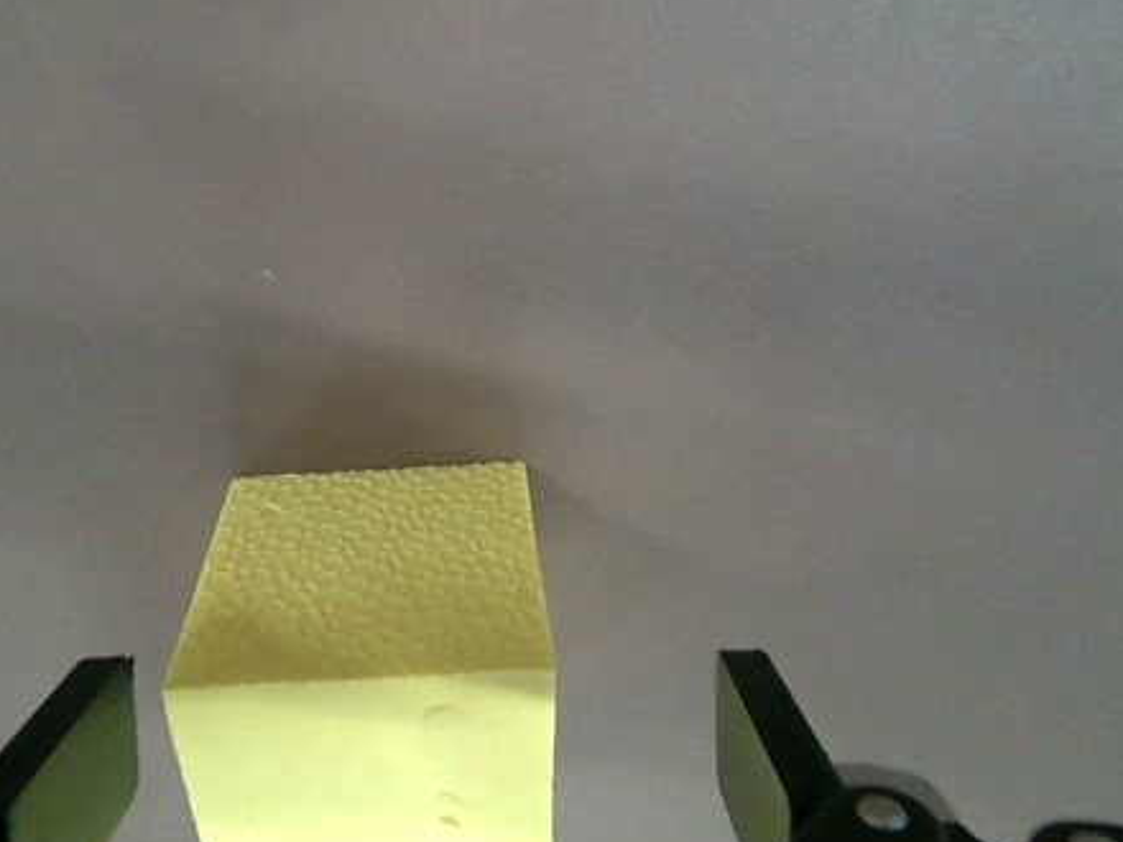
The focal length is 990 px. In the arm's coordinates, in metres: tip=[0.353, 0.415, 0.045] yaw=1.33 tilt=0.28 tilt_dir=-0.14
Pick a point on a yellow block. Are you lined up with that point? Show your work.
Yellow block: at (363, 662)
Where the gripper would land: (425, 669)
Gap right in the image ≈ -0.009 m
Gap up in the image ≈ 0.012 m
Image right, in the arm's axes = (cos(yaw), sin(yaw)) = (cos(1.33), sin(1.33)) = (0.238, 0.971)
Image up, in the arm's axes = (-sin(yaw), cos(yaw)) = (-0.971, 0.238)
Move = gap right × image right + gap up × image up = -0.009 × (0.238, 0.971) + 0.012 × (-0.971, 0.238) = (-0.014, -0.006) m
Goal = tip + move = (0.353, 0.415) + (-0.014, -0.006) = (0.339, 0.409) m
Length of the move = √((-0.014)² + (-0.006)²) = 0.015 m
Lined up (within 0.02 m)? 0.015 < 0.02, so yes
